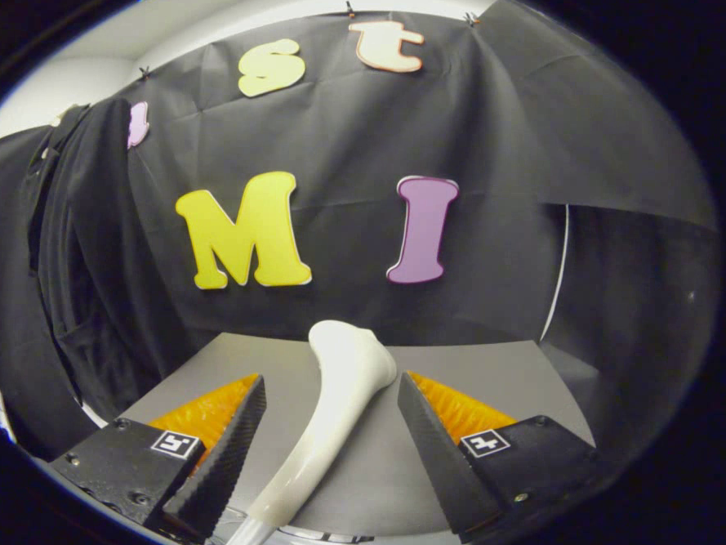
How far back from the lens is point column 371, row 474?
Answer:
163 mm
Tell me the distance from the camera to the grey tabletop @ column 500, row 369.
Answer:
297 mm
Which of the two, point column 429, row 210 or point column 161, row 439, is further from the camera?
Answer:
point column 429, row 210
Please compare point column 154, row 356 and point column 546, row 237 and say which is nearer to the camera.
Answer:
point column 154, row 356
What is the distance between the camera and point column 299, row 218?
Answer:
574 mm
